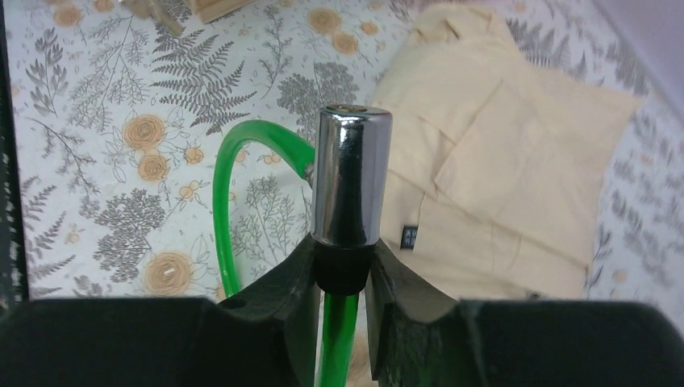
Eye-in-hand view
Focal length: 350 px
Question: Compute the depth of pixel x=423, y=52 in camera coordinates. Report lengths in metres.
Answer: Roughly 0.340 metres from the viewpoint.

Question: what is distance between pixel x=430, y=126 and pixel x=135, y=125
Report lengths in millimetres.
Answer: They're about 290 millimetres apart.

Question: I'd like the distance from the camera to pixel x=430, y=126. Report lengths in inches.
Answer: About 12.0 inches from the camera.

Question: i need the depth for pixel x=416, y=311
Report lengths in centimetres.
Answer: Maybe 6.7 centimetres.

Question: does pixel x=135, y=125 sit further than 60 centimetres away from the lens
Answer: nope

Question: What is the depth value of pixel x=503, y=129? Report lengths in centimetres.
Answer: Pixel x=503, y=129 sits about 31.1 centimetres away.

